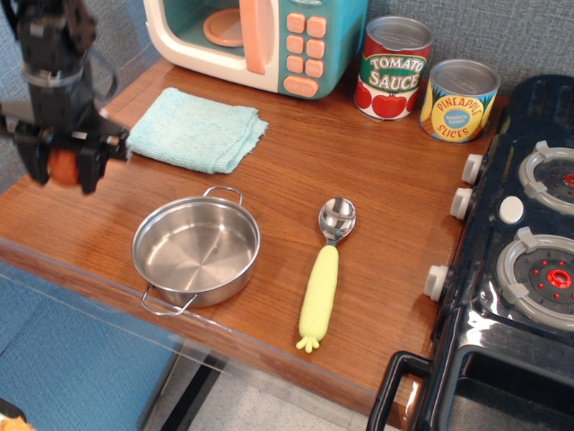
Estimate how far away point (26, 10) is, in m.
0.370
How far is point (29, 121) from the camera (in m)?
0.407
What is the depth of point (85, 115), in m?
0.421
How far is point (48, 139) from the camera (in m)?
0.424
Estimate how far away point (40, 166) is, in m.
0.443
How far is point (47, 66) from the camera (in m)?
0.369
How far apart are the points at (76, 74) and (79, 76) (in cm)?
0.3
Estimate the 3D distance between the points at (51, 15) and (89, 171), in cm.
12.0
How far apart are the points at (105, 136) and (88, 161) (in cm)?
2.7
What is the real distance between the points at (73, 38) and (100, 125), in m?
0.077
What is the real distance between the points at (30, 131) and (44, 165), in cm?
3.8
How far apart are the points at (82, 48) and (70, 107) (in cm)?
4.5
